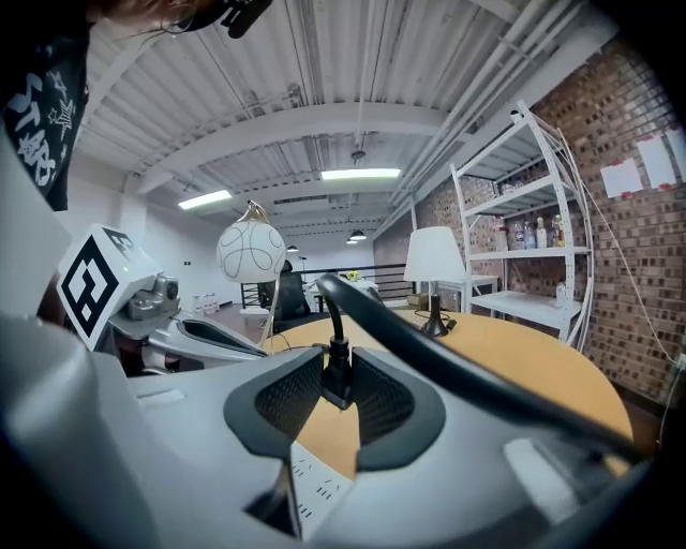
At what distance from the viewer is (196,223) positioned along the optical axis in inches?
130.46

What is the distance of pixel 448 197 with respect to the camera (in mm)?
2197

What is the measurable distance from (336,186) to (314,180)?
468 millimetres

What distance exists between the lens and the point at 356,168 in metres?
2.019

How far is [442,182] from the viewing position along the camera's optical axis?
228.5 cm

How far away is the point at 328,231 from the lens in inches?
190.95

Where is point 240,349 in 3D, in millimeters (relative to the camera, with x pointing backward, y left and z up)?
(-120, 89, -70)

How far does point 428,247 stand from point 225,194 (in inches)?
121.65

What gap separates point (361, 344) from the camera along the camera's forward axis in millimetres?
482

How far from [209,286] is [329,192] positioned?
390.7 centimetres

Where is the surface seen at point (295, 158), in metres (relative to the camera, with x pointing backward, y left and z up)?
(-2.344, 0.788, 1.866)

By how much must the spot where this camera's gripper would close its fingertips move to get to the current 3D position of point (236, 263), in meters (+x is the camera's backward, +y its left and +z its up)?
(-0.125, 0.163, 0.063)

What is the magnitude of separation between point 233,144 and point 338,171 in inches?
54.65

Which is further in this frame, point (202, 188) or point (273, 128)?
point (202, 188)

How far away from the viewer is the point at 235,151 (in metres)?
1.528

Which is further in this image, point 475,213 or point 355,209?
point 355,209

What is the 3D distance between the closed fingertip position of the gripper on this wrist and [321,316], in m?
1.520

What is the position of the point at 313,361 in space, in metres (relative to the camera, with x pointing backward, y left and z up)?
(-0.087, 0.017, -0.055)

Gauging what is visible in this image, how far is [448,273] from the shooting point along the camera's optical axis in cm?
41.5

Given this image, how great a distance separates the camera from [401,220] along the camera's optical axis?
13.792 feet

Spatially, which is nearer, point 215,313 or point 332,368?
point 332,368

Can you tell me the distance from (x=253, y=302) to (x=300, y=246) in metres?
2.171

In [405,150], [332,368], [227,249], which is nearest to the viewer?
[332,368]

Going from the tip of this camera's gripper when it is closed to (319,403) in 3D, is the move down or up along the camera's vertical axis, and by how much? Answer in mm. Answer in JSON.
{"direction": "down", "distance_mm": 198}

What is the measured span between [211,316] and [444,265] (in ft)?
14.628

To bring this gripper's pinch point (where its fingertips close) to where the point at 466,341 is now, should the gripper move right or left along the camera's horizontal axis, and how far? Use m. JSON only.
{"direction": "right", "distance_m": 0.389}

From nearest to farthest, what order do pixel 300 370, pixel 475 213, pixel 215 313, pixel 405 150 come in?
1. pixel 300 370
2. pixel 475 213
3. pixel 405 150
4. pixel 215 313
